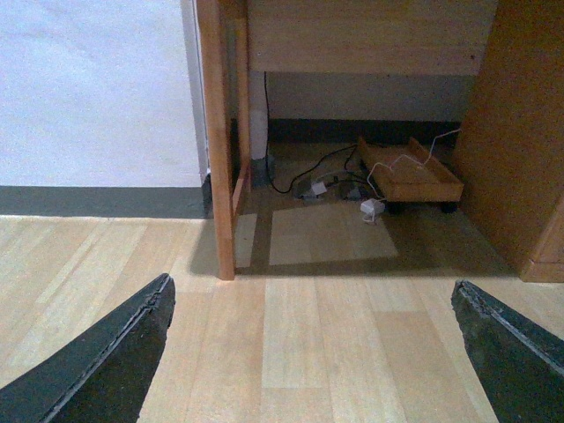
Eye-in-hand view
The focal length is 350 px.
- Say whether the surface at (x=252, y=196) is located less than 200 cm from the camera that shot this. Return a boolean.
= True
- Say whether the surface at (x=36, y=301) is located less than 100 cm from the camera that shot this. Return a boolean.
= True
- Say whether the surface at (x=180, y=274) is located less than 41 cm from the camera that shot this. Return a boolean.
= False
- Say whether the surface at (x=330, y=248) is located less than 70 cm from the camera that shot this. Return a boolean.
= False
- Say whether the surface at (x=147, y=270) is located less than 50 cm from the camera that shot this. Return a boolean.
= False
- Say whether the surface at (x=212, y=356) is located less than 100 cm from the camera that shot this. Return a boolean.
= True
